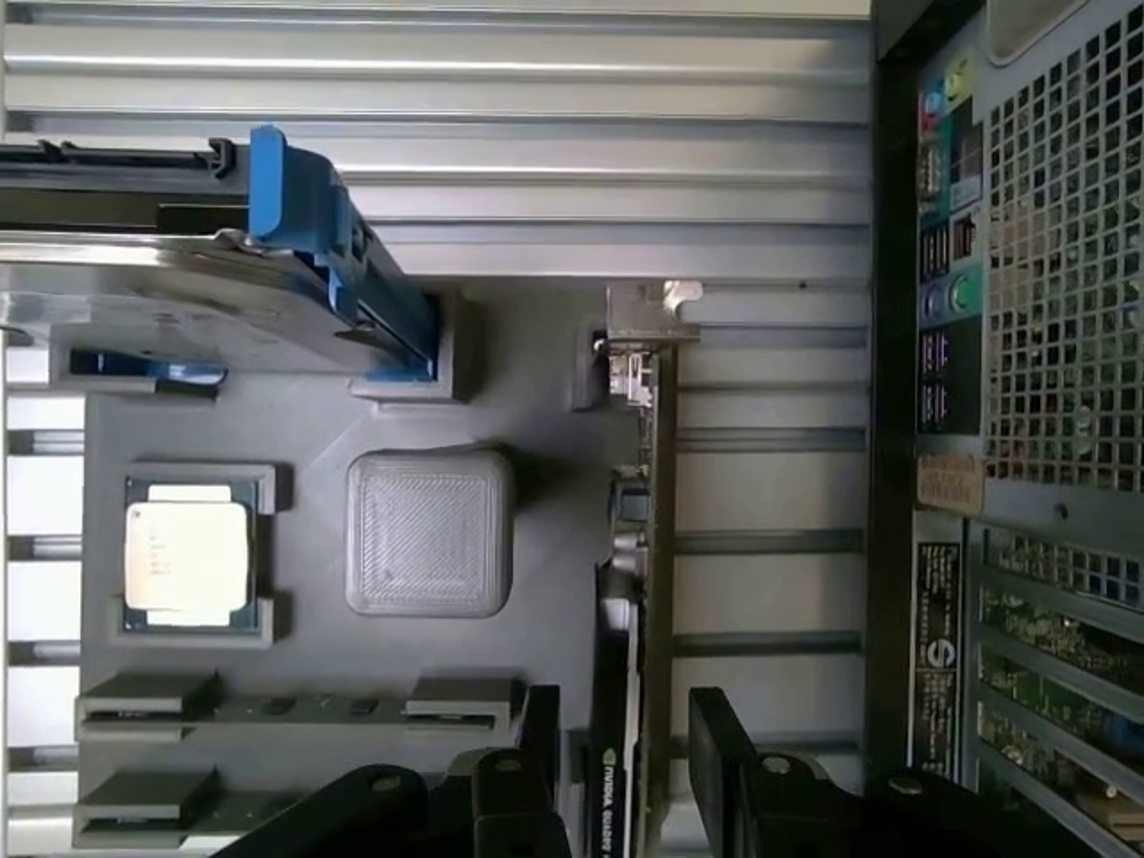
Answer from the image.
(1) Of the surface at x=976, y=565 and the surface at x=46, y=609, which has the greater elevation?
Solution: the surface at x=976, y=565
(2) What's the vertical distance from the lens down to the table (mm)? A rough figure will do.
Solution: 270 mm
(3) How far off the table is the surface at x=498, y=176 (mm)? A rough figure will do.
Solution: 0 mm
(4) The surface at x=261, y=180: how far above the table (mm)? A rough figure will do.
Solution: 168 mm
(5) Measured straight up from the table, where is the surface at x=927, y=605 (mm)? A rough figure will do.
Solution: 21 mm
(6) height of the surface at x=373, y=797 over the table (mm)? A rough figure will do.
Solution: 175 mm
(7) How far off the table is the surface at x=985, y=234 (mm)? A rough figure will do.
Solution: 60 mm
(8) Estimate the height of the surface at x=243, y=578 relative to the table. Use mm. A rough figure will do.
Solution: 22 mm
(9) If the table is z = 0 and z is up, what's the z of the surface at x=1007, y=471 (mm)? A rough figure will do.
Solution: 72 mm
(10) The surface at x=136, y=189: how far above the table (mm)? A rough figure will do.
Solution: 157 mm
